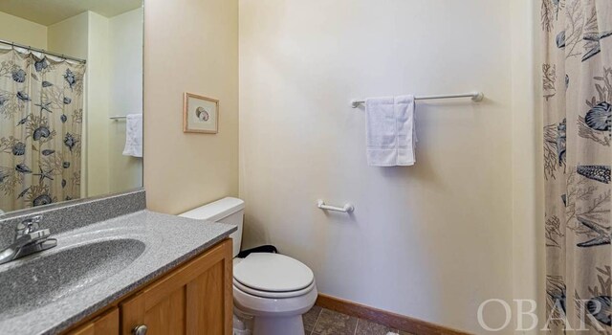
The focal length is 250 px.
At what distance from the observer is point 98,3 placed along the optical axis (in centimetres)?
107

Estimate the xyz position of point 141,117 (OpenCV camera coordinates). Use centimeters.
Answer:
(-78, -24, 121)

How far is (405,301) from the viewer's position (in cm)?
152

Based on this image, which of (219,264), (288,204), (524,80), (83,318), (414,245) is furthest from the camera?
(288,204)

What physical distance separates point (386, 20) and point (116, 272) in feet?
5.71

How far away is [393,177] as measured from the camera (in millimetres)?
1493

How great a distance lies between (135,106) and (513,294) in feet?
6.84

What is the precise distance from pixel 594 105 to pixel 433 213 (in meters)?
0.86

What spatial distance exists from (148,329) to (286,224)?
1180 mm

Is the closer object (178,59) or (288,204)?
(178,59)

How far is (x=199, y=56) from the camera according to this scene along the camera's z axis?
5.01 feet

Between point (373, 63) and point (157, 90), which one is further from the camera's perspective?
point (373, 63)

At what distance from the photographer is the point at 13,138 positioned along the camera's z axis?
853 mm

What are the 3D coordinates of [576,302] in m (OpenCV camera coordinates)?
(0.80, 0.40, 0.75)

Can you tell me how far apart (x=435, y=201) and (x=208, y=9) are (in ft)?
5.87

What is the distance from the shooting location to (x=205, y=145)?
62.7 inches

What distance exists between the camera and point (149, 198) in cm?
126

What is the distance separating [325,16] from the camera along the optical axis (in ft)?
5.33

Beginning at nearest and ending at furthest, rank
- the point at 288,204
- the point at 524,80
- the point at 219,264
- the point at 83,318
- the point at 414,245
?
the point at 83,318 < the point at 219,264 < the point at 524,80 < the point at 414,245 < the point at 288,204

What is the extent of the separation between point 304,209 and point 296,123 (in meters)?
0.58

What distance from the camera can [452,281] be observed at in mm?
1414

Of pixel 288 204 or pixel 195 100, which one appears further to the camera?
pixel 288 204

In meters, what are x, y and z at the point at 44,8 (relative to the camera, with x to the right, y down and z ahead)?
(-0.93, -0.57, 0.91)
